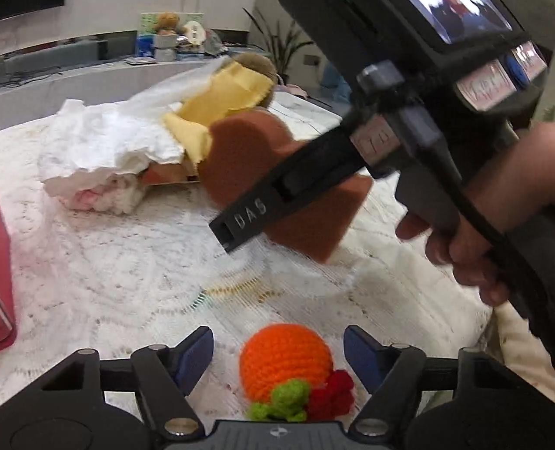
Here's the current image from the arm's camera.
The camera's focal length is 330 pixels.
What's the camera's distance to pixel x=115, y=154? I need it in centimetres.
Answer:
20.5
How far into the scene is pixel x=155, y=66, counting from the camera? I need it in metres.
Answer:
1.478
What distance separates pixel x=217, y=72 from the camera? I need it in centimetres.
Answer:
24.7
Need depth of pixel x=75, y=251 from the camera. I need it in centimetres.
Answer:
19.0
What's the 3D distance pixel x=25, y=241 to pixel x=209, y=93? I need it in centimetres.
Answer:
18.5
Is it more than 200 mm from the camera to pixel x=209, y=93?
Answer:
yes
